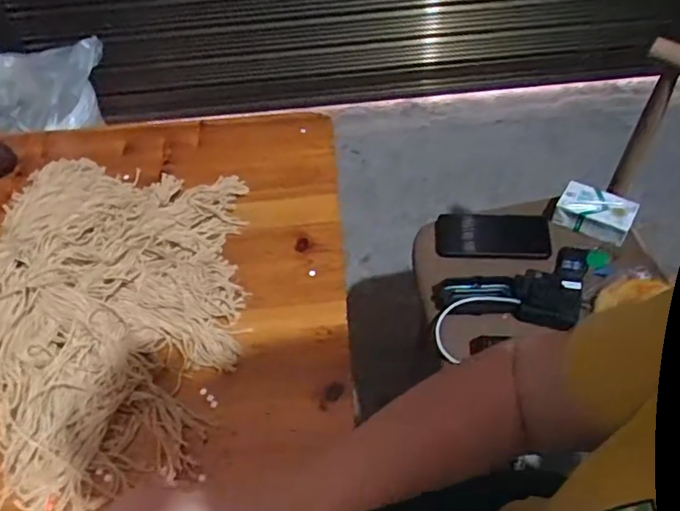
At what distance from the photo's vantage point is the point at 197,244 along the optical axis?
52.4 centimetres

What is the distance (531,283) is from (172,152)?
0.511 meters

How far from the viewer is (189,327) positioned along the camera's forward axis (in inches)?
18.37

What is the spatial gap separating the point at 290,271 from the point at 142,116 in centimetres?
137.9

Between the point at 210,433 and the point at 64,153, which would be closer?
the point at 210,433

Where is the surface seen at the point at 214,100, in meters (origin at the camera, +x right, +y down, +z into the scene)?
(-0.384, -0.473, 1.723)

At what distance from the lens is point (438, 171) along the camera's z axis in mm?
1624

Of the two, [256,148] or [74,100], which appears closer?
[256,148]

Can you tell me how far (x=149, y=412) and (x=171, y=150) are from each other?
293 millimetres

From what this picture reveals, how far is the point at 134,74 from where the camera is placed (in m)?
1.607

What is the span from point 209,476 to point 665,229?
1206 mm

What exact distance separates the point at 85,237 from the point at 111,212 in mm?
34

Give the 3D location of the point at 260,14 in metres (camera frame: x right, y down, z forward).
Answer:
(-0.218, -0.657, 1.541)

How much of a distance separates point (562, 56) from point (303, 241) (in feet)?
4.460

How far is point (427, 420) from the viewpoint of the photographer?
37.1 centimetres

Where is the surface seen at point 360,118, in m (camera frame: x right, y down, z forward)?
(0.062, -0.406, 1.677)

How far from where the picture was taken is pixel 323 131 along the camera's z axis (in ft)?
2.025

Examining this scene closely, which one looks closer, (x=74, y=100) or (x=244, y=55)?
(x=74, y=100)

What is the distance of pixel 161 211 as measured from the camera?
0.523 meters

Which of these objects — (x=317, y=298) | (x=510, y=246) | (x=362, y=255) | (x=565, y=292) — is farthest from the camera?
(x=362, y=255)

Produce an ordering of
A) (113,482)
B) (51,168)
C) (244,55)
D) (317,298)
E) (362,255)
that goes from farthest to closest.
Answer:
1. (244,55)
2. (362,255)
3. (51,168)
4. (317,298)
5. (113,482)

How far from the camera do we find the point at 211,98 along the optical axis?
67.58 inches

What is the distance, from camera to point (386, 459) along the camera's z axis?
0.350 meters
